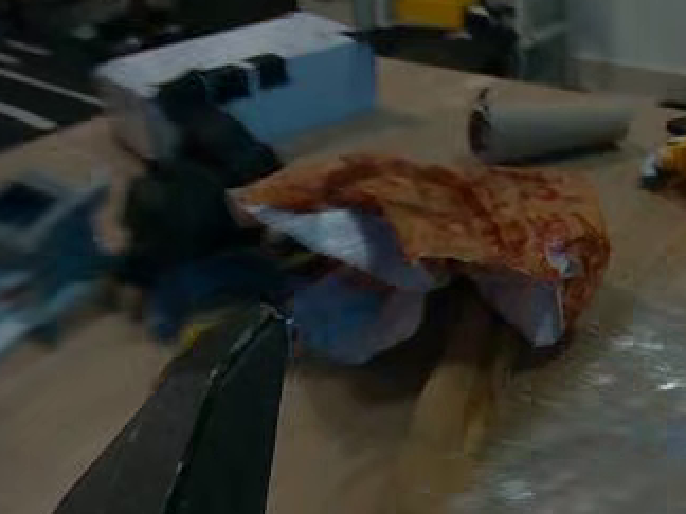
Q: distance camera pixel column 312, row 64
A rough figure will do.
A: 61 centimeters
Q: which one closer to camera, pixel column 272, row 47 or pixel column 136, row 356?
A: pixel column 136, row 356
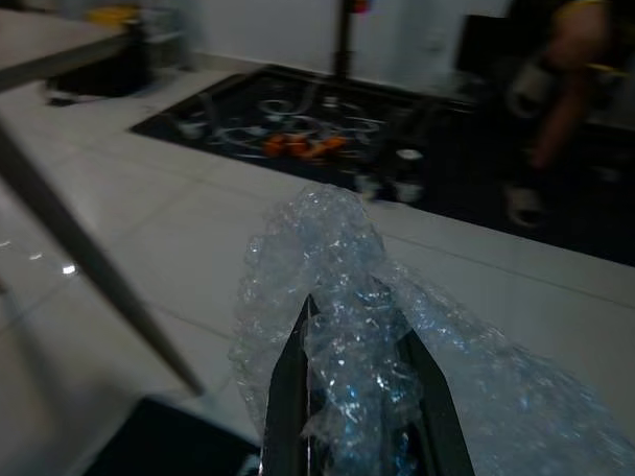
Q: distance camera pixel column 10, row 327
A rough figure will do.
A: 97 centimeters
Q: which one closer to camera, pixel column 254, row 375 or pixel column 385, row 404?
A: pixel column 385, row 404
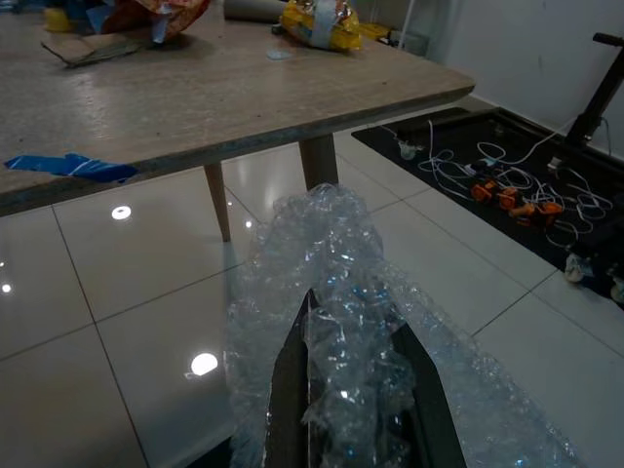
Q: distance camera pixel column 111, row 424
A rough figure will do.
A: 77 centimeters
Q: which one closer to camera, pixel column 507, row 446 or pixel column 424, row 68?
A: pixel column 507, row 446
